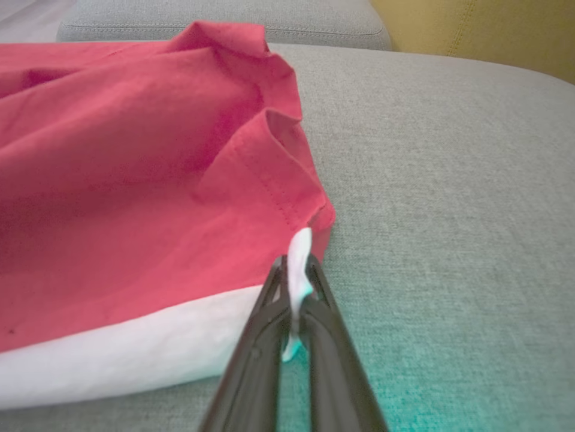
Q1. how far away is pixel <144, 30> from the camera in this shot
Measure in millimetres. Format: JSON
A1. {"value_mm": 461}

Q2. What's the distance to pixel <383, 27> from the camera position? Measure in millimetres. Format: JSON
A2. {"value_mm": 524}

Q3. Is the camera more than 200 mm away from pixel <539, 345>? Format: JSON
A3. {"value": false}

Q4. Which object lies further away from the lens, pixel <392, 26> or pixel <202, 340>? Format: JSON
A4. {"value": "pixel <392, 26>"}

